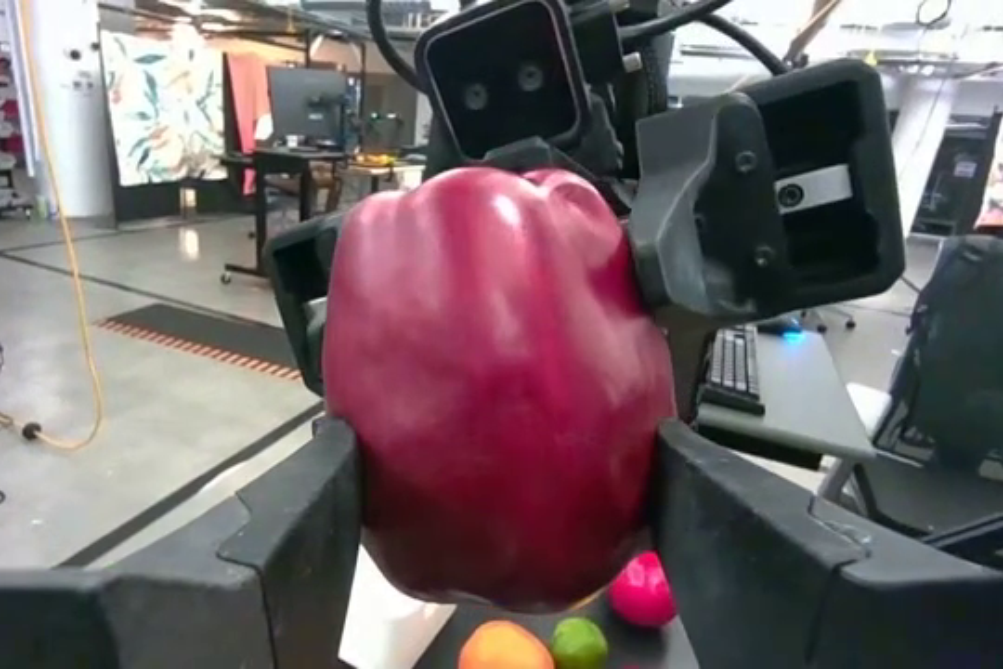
How wide must the gripper open to fit around the red pepper at (496, 368)? Answer in cm.
5.6 centimetres.
Quick one: depth of the red pepper at (496, 368)? Answer in cm.
9.0 centimetres.
